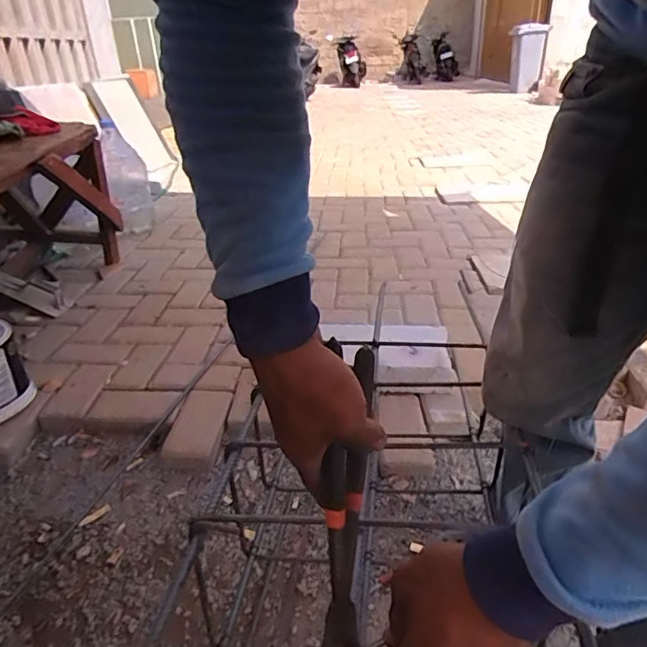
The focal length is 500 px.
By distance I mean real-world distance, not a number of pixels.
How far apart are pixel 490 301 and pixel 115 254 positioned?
133.5 cm

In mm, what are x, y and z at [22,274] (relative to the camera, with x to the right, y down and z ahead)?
(-1032, -167, 1707)

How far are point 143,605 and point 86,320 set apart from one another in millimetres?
917

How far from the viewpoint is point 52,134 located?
141.1 centimetres

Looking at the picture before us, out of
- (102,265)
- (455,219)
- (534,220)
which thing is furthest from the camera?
(455,219)

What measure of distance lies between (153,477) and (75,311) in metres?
0.738

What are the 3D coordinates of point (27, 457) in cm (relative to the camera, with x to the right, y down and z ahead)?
(-61.8, 28.0, 103.8)

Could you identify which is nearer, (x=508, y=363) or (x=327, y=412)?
(x=327, y=412)

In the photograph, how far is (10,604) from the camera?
30.02 inches

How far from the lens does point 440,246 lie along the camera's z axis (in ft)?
6.304

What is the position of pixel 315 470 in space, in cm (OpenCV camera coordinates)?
(-0.5, 9.9, 33.6)

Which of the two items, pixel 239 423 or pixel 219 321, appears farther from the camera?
pixel 219 321

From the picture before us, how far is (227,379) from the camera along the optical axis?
3.889 ft

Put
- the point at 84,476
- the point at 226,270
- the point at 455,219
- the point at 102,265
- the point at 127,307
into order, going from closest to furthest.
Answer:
the point at 226,270 < the point at 84,476 < the point at 127,307 < the point at 102,265 < the point at 455,219

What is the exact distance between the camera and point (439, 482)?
3.167 feet

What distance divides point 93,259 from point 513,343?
5.632ft

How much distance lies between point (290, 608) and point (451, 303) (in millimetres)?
974

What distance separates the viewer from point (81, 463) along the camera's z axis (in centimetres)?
102.5

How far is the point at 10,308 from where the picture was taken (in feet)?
4.891

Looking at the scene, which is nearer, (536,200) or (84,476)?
(536,200)

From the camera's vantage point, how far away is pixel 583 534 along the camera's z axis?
0.755 feet

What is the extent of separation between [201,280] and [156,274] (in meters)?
0.203

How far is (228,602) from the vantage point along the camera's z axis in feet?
2.535
